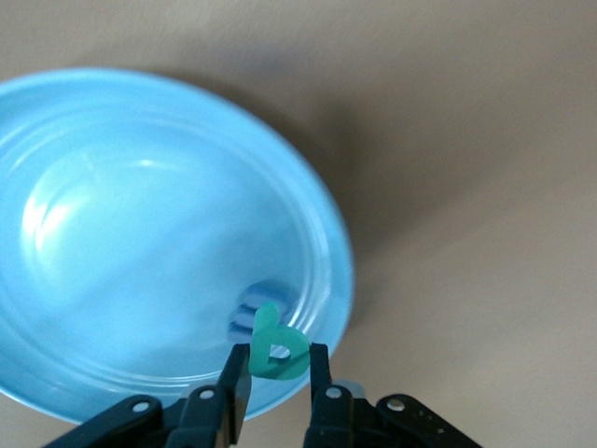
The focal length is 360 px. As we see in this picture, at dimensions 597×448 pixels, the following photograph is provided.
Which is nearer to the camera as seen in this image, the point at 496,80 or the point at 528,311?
the point at 496,80

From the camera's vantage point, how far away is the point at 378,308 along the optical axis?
0.215 m

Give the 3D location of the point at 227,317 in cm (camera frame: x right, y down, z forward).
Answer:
(-4.2, 5.0, 20.2)

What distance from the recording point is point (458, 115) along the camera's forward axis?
0.554 ft

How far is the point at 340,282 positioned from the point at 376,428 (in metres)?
0.079

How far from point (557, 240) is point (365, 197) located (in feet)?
0.383

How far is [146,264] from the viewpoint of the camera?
0.186 meters

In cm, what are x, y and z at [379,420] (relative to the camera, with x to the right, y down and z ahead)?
(2.3, 5.8, 10.8)

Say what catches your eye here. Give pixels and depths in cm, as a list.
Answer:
- blue plate (112, 243): 17.9 cm

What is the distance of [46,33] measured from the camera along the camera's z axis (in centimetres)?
14.3

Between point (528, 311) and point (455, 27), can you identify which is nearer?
point (455, 27)

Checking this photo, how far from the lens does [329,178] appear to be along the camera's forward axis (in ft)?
0.582

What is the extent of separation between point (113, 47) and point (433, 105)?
14.1cm

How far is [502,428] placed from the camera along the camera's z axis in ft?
0.896

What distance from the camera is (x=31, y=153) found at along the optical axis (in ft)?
0.509

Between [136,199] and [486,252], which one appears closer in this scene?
[136,199]

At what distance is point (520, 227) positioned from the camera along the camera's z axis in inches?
7.78

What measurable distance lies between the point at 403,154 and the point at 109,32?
0.451ft
